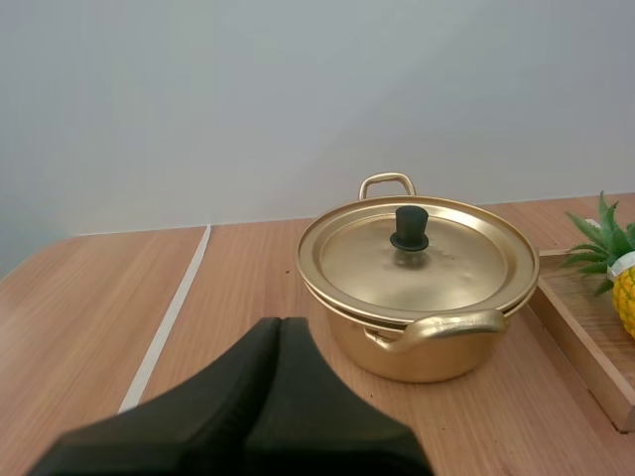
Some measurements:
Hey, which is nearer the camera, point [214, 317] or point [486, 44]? Closer: point [214, 317]
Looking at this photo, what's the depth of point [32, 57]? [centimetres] Close to 39.6cm.
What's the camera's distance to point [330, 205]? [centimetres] The depth is 49.6cm.
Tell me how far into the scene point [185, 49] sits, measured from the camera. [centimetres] 39.6cm, roughly.
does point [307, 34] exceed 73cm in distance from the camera nope
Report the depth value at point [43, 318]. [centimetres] It's roughly 36.3cm from the lens.
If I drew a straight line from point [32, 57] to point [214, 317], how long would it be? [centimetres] Roughly 33.4cm in a straight line.
